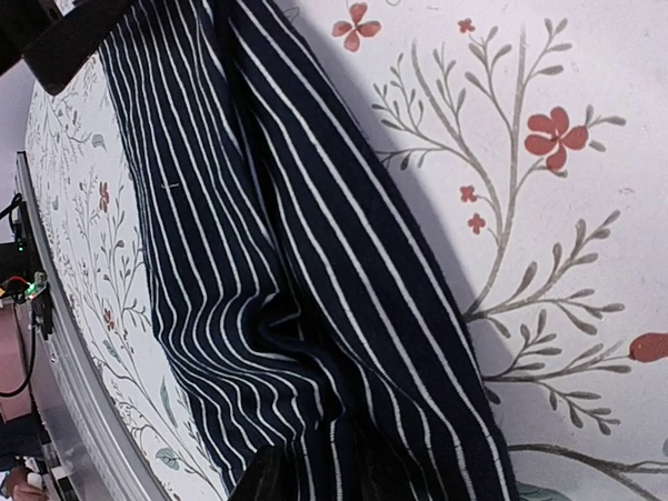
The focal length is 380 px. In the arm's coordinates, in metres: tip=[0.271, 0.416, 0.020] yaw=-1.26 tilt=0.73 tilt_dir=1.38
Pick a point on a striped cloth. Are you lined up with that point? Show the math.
Striped cloth: at (290, 257)
Going straight down, the gripper lands at: (347, 436)
Gap right in the image ≈ -0.013 m
Gap up in the image ≈ 0.054 m
Image right, in the arm's axes = (cos(yaw), sin(yaw)) = (cos(-1.26), sin(-1.26)) = (0.306, -0.952)
Image up, in the arm's axes = (-sin(yaw), cos(yaw)) = (0.952, 0.306)
Move = gap right * image right + gap up * image up = -0.013 * (0.306, -0.952) + 0.054 * (0.952, 0.306) = (0.047, 0.029) m
Goal = tip + move = (0.271, 0.416) + (0.047, 0.029) = (0.318, 0.445) m
Length of the move = sqrt(0.047^2 + 0.029^2) = 0.055 m
Lined up (within 0.02 m)? 0.055 >= 0.02, so no
